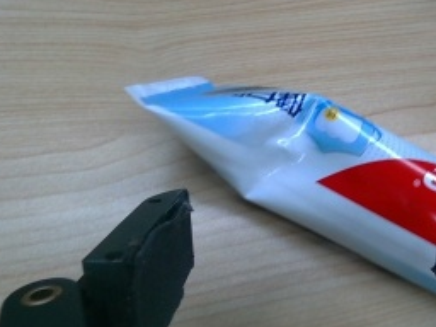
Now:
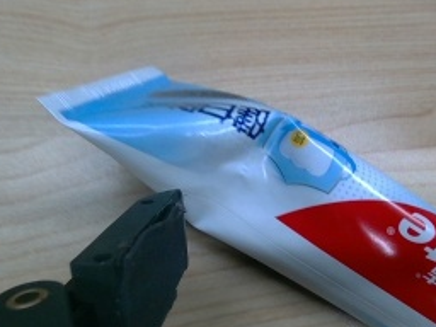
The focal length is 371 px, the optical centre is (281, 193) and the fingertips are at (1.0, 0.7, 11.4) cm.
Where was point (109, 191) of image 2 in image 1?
[171, 176]
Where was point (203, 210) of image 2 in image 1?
[252, 182]
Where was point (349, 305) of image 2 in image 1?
[383, 254]
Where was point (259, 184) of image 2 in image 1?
[299, 155]
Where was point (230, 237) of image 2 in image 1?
[278, 205]
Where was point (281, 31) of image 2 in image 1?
[305, 44]
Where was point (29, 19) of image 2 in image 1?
[99, 47]
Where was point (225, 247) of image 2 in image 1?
[274, 217]
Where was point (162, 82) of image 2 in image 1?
[210, 87]
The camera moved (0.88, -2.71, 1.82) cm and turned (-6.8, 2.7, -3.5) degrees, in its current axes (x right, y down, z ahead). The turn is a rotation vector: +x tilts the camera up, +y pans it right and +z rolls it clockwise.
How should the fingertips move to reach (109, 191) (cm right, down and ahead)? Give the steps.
Match in image 1: (171, 176)
Lens distortion: small
Corrected for the turn = (171, 176) rotated by (6.8, -2.7, 3.5) degrees = (153, 123)
Shift in y = 123 - 191 = -68 px
Pixels from centre = 123 - 193 = -70 px
Depth = (focal length × move down - pixels from centre × move ahead) / shift = (371 × (-2.71) - (-70) × 1.82) / (-68) = (-1005.41 - (-127.4)) / (-68) = -878.01 / (-68) = 12.9 cm
Right of the camera = (x - centre x) × depth / focal length = (109 - 281) × 12.9 / 371 = -6.0 cm
Down from the camera = (y - centre y) × depth / focal length = (191 - 193) × 12.9 / 371 = -0.1 cm
Offset = (right, down, depth) - fingertips = (-6.0, -0.1, 12.9) - (1.0, 0.7, 11.4) = (-7.0, -0.8, 1.5) cm
If I closed now, would that point be between the fingertips? no
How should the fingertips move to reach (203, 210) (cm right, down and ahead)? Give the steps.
Match in image 1: (252, 182)
Lens distortion: small
Corrected for the turn = (252, 182) rotated by (6.8, -2.7, 3.5) degrees = (236, 135)
Shift in y = 135 - 210 = -75 px
Pixels from centre = 135 - 193 = -58 px
Depth = (focal length × move down - pixels from centre × move ahead) / shift = (371 × (-2.71) - (-58) × 1.82) / (-75) = (-1005.41 - (-105.56)) / (-75) = -899.85 / (-75) = 12.0 cm
Right of the camera = (x - centre x) × depth / focal length = (203 - 281) × 12.0 / 371 = -2.5 cm
Down from the camera = (y - centre y) × depth / focal length = (210 - 193) × 12.0 / 371 = 0.5 cm
Offset = (right, down, depth) - fingertips = (-2.5, 0.5, 12.0) - (1.0, 0.7, 11.4) = (-3.5, -0.2, 0.6) cm
If I closed now, would that point be between the fingertips? maybe
